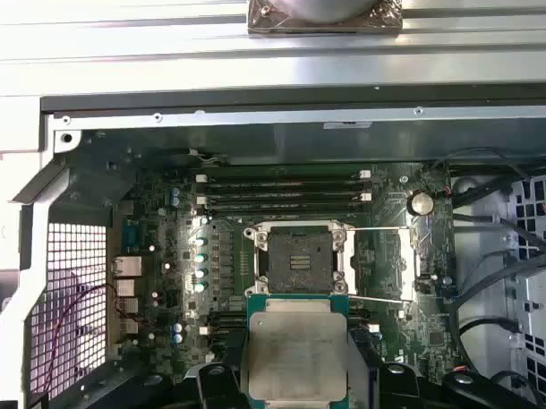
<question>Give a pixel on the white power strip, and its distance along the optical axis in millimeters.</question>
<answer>not in view</answer>
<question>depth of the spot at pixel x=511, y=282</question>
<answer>about 334 mm</answer>
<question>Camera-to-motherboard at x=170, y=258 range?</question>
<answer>about 331 mm</answer>
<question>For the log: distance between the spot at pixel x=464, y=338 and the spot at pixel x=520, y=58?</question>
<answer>about 281 mm</answer>
